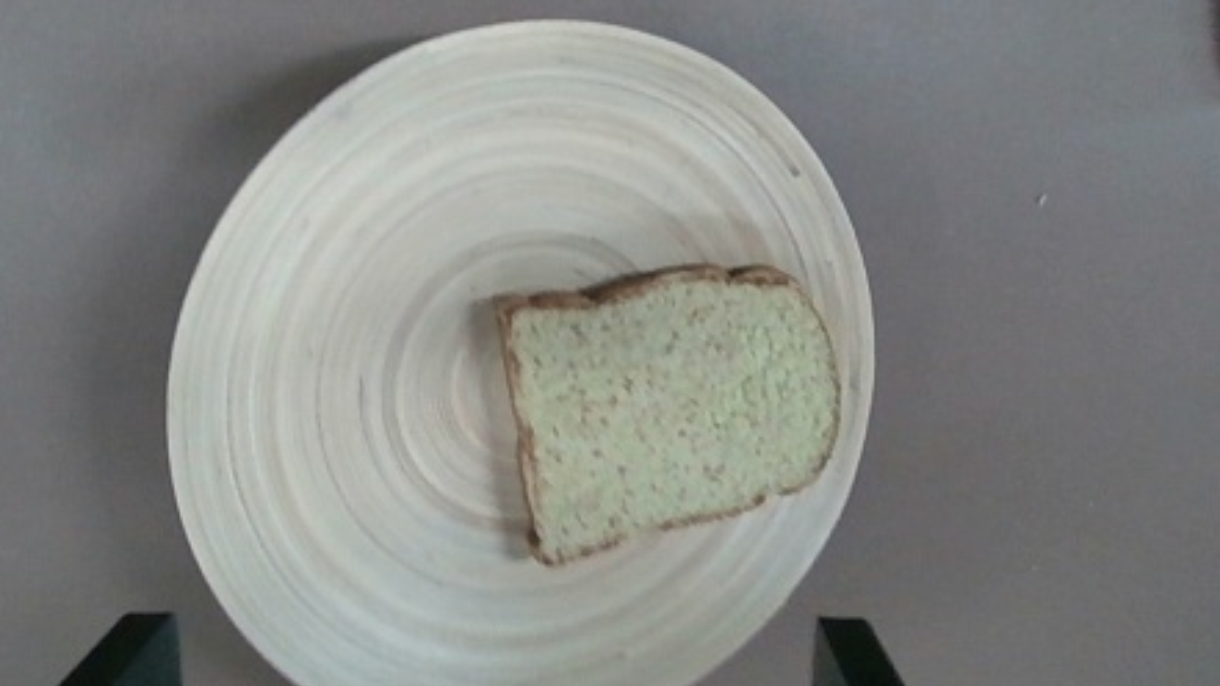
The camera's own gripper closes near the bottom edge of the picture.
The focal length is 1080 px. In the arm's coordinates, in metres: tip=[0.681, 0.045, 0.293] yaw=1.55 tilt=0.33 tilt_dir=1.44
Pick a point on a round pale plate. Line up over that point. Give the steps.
Round pale plate: pixel (491, 164)
Where the gripper would land: (314, 355)
Error right in the image ~ 0.073 m
Error up in the image ~ 0.073 m
Image right, in the arm's axes = (cos(yaw), sin(yaw)) = (cos(1.55), sin(1.55)) = (0.021, 1.000)
Image up, in the arm's axes = (-sin(yaw), cos(yaw)) = (-1.000, 0.021)
Move = error right * image right + error up * image up = 0.073 * (0.021, 1.000) + 0.073 * (-1.000, 0.021) = (-0.071, 0.075) m
Target = tip + move = (0.681, 0.045) + (-0.071, 0.075) = (0.610, 0.120) m
Length of the move = sqrt((-0.071)**2 + 0.075**2) = 0.103 m
Lined up already (within 0.02 m)? 0.103 >= 0.02, so no
